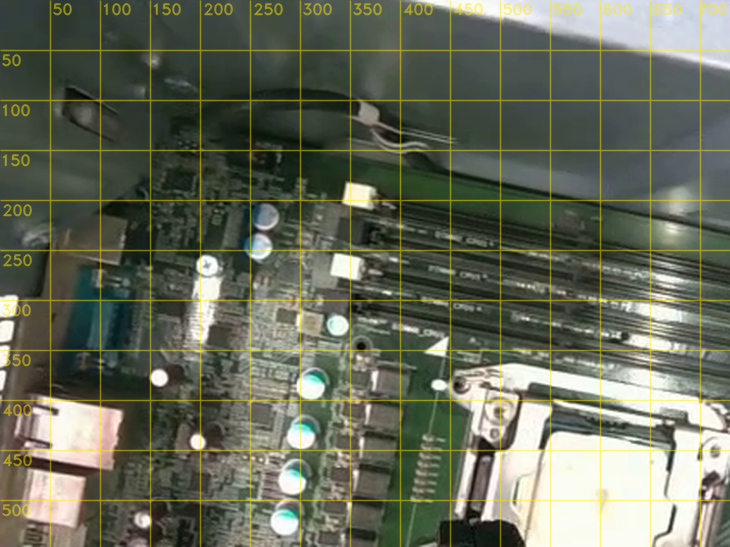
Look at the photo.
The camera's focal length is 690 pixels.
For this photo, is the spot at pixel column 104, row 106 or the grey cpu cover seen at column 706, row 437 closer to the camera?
the spot at pixel column 104, row 106
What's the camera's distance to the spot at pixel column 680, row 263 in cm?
20.6 cm
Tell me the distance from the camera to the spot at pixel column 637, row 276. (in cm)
20.7 cm
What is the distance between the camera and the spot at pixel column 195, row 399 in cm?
21.3 cm
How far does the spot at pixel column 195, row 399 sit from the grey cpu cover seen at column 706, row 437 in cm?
15.8 cm
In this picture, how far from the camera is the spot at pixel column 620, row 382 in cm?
20.7 cm
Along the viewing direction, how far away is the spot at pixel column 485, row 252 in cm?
20.8 cm
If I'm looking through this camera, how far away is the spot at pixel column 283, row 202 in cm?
21.2 cm
